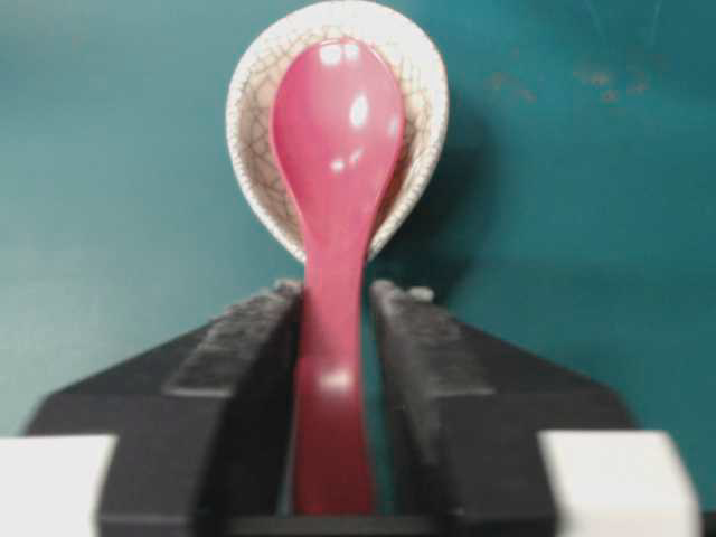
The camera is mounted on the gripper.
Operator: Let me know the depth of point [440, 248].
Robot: 211mm
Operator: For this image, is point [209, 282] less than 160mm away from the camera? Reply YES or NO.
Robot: NO
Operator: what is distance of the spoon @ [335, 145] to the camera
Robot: 202mm
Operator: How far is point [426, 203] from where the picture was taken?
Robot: 219mm
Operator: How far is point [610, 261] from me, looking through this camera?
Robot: 204mm
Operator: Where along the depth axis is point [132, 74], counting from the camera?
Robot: 254mm
